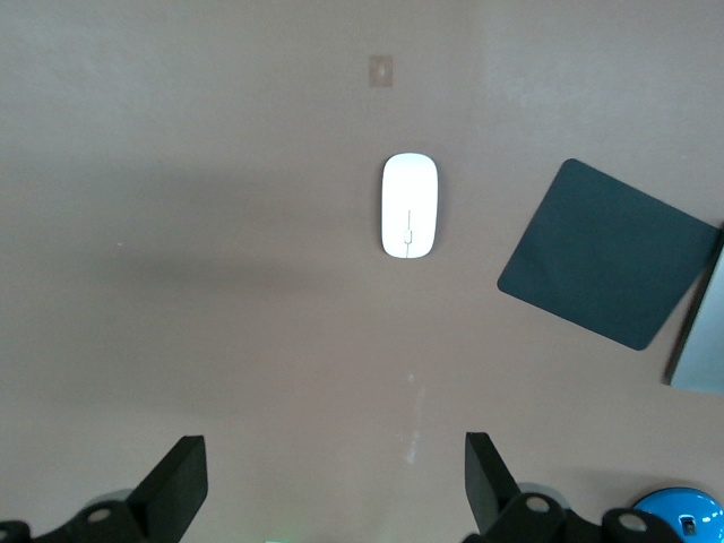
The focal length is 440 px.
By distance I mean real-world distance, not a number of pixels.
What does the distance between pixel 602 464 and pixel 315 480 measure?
38.9cm

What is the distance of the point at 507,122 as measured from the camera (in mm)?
452

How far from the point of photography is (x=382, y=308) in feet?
1.703

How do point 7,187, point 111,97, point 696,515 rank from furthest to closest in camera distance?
point 696,515
point 7,187
point 111,97

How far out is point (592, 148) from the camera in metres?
0.458

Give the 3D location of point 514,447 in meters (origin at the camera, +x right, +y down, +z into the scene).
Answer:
(0.197, 0.226, 0.577)

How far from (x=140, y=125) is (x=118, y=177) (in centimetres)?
6.3

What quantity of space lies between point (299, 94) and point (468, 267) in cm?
26.2

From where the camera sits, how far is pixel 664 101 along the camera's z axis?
1.450 ft

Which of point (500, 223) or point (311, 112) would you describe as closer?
point (311, 112)

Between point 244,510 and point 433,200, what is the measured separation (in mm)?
506

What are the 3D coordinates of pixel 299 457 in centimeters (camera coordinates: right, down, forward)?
(-8.9, 24.4, 58.9)

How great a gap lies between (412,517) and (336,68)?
58.8 cm

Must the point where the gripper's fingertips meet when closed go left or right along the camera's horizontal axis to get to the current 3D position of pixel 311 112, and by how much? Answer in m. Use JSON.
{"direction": "left", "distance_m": 0.045}

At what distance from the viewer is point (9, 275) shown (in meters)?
0.514

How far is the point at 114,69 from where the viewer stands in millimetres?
442

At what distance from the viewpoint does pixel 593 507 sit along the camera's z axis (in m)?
0.607

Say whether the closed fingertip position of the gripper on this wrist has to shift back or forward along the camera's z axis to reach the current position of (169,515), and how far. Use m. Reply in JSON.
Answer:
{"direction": "back", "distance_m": 0.042}

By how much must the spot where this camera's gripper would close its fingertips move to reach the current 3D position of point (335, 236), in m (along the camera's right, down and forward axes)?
(-0.024, -0.106, 0.329)

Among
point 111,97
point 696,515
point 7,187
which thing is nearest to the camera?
point 111,97

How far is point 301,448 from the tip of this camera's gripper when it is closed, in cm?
45.8

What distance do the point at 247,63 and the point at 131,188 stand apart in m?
0.186

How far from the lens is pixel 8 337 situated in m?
0.540

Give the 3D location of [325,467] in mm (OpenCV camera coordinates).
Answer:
(-55, 260, 594)

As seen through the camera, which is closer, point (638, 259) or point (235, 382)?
point (638, 259)

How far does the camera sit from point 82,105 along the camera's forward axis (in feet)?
1.487

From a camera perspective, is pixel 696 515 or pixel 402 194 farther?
pixel 696 515
